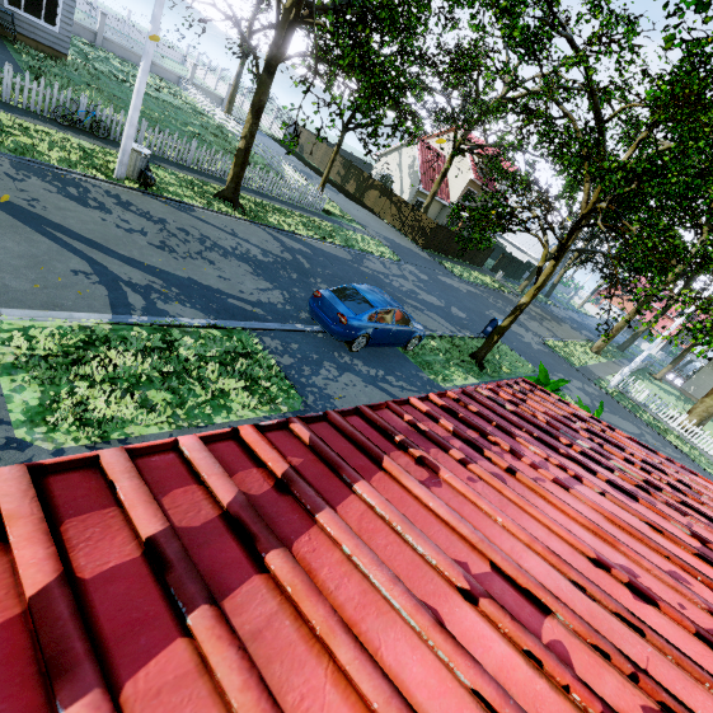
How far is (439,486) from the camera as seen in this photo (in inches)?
67.3

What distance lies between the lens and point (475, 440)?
2225mm

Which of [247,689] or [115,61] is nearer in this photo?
[247,689]

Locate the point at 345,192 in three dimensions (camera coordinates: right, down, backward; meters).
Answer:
(-1.05, -14.31, -35.87)

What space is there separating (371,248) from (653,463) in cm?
2089

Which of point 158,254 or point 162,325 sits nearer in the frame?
point 162,325

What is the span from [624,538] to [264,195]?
21.1m

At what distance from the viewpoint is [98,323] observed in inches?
282

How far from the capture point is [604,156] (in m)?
11.8

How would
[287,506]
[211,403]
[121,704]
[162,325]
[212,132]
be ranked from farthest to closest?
[212,132] > [162,325] > [211,403] > [287,506] > [121,704]

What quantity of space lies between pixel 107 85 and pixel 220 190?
1069 cm

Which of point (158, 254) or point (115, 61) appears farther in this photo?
point (115, 61)

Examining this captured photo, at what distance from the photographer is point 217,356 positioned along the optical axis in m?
8.03

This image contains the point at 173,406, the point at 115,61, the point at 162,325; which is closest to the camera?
the point at 173,406

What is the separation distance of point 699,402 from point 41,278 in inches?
1319

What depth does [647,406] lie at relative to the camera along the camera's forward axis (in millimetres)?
26517

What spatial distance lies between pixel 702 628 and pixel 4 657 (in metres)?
2.05

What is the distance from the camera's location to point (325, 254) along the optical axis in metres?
17.7

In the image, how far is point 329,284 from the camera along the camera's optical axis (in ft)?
49.0

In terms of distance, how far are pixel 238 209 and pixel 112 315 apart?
399 inches

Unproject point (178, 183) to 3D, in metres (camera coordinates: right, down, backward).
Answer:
(-6.61, -6.40, -15.09)

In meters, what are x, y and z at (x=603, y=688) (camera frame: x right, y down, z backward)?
(0.66, 0.89, -1.08)

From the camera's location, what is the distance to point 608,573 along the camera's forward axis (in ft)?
5.16
